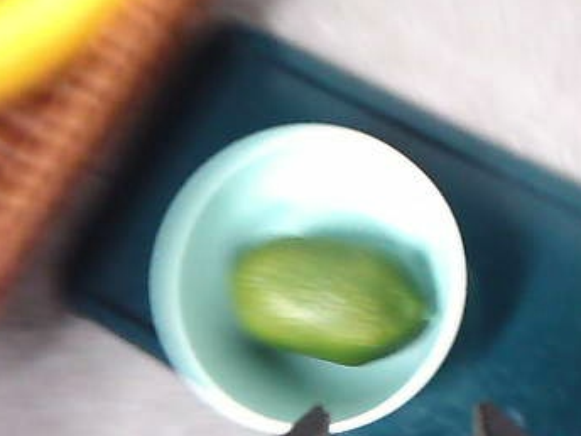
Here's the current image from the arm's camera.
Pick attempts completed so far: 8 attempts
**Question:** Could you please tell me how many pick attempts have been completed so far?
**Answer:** So far, 8 attempts have been completed.

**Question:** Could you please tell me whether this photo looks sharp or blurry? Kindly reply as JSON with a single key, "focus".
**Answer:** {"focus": "blurry"}

**Question:** When you look at this picture and think about how far things are from the camera, which would you say is nearer, point x=34, y=376 or the pale teal bowl @ x=183, y=267?
**Answer:** The nearer one is the pale teal bowl @ x=183, y=267.

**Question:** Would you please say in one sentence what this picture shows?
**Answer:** The picture shows a green, vegetable-like object lying in a pale teal bowl, seen from above.

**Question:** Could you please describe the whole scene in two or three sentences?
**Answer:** A pale teal bowl holding a smooth green object that looks like a vegetable sits on a dark teal tray or mat. The surface around it is light grey, and part of a brown woven item with something yellow on it shows in the upper left. The dark tips of what seem to be gripper fingers are visible at the bottom edge.

